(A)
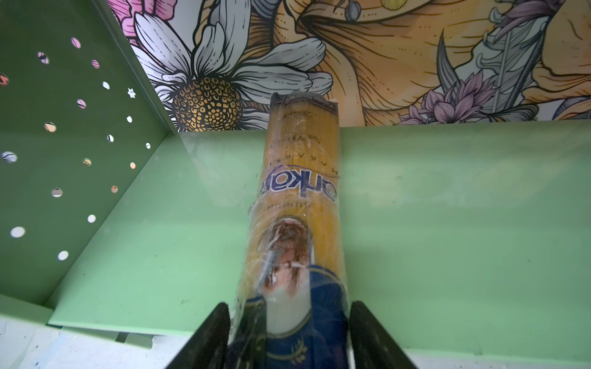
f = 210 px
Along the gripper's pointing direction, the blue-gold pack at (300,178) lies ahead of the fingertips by 0.07 m.
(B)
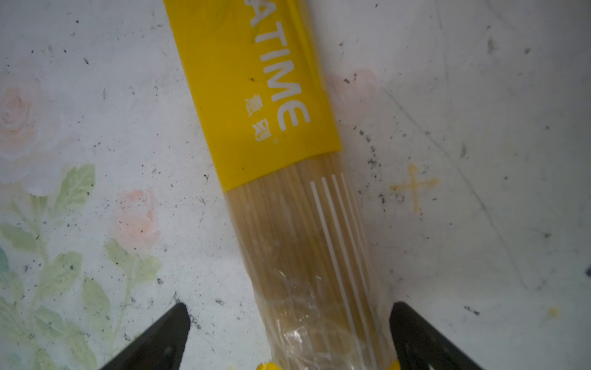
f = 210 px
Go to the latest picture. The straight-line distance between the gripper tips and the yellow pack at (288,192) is 0.05 m.
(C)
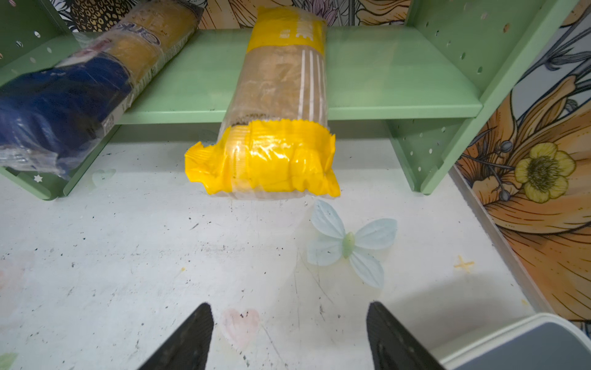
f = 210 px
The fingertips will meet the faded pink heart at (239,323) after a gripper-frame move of 0.05 m to the left, 0.10 m down and 0.06 m forward.
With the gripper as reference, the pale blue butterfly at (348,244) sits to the right.
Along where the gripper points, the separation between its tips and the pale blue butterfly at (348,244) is 0.13 m.
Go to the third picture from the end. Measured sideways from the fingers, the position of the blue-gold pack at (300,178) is 0.01 m to the right.
